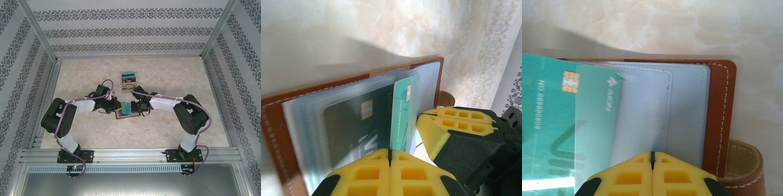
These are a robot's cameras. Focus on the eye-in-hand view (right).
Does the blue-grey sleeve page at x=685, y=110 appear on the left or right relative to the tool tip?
Should be right.
